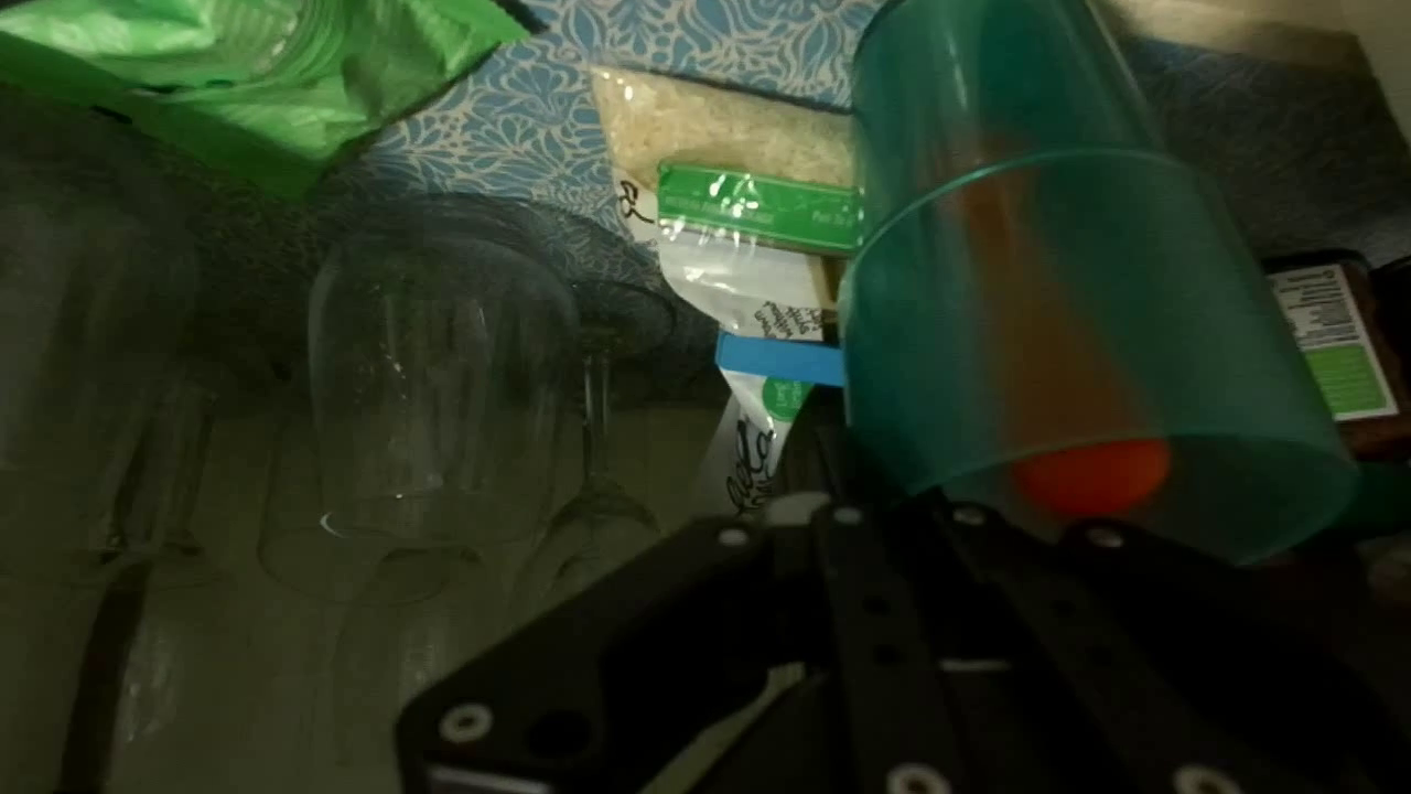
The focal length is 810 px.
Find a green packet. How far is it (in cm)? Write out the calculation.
Position in the image: (800, 216)
Endpoints: (753, 235), (763, 176)
Size in pixels = √((763 - 753)² + (235 - 176)²) = 60 px
Physical size ≈ 1.8 cm
Distance from the camera = focal length · physical size / size in pixels = 810 · 1.8 / 60 = 24.3 cm
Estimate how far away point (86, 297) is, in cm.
22.4
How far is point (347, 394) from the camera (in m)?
0.254
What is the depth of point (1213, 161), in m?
0.288
